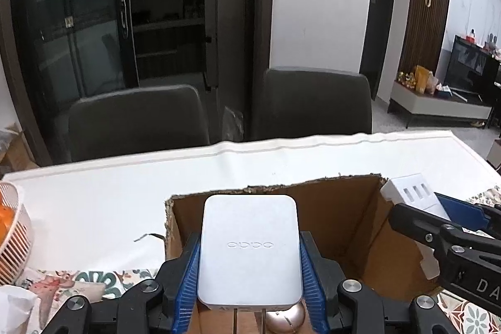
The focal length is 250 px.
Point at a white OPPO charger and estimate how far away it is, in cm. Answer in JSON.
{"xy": [251, 252], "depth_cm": 10.4}
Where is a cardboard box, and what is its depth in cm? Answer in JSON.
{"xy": [343, 211], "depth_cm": 28.6}
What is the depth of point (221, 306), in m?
0.09
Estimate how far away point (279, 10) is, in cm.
108.9
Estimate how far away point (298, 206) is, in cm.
26.4
